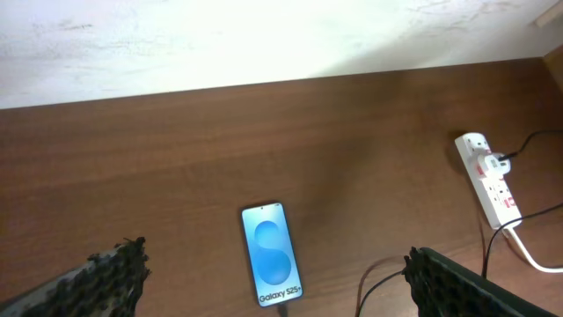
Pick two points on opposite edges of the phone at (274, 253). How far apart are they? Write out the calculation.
Physical size ≈ 7.2 cm
Edge pixels: (250, 258), (292, 250)
Size in pixels = √((292 - 250)² + (258 - 250)²) = 43 px
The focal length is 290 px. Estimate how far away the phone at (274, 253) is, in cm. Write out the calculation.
Distance from the camera = focal length · physical size / size in pixels = 290 · 7.2 / 43 = 48.6 cm
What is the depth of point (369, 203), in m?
0.552
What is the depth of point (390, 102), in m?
0.648
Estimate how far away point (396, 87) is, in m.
0.667
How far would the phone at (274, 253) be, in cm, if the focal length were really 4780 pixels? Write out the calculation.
Distance from the camera = focal length · physical size / size in pixels = 4780 · 7.2 / 43 = 800.4 cm
